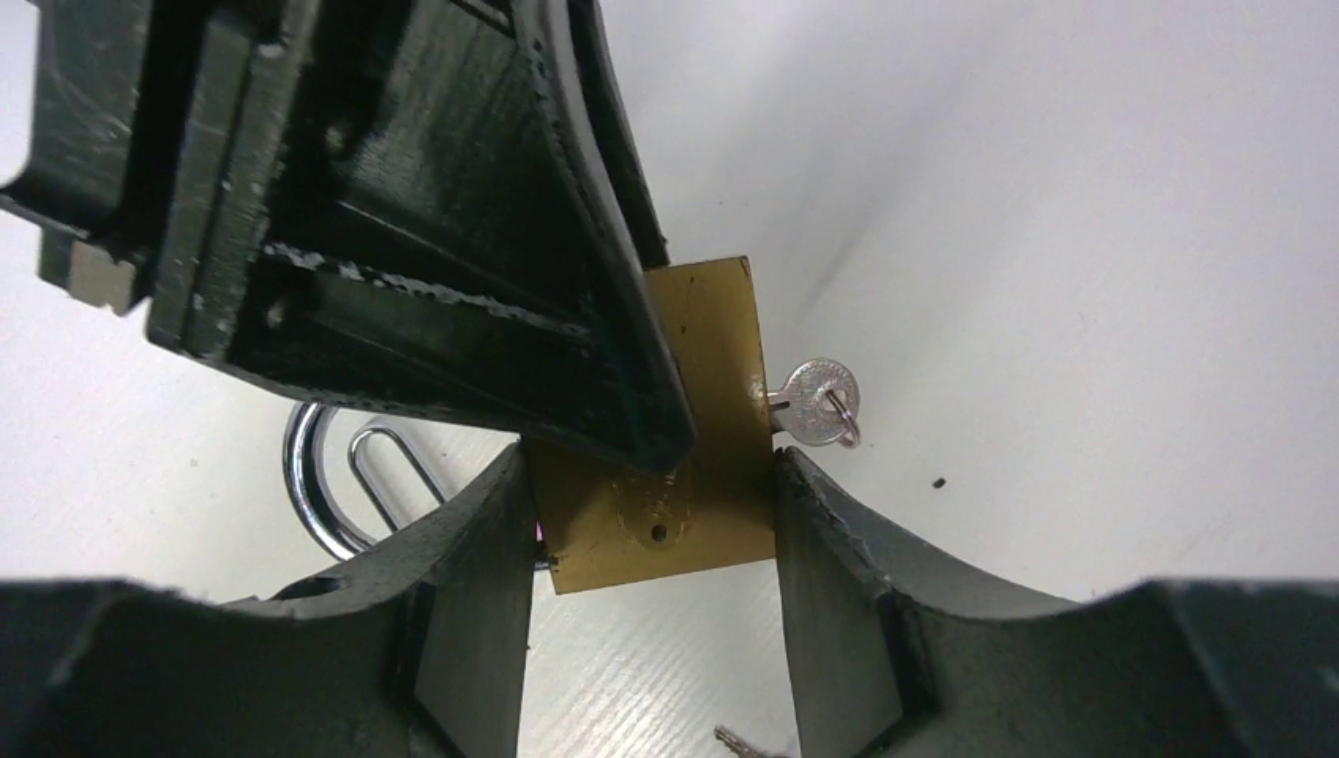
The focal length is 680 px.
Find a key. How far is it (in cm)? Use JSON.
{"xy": [815, 401], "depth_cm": 14.7}
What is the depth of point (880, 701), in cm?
7.4
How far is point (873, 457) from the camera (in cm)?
24.1
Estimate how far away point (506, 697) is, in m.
0.11
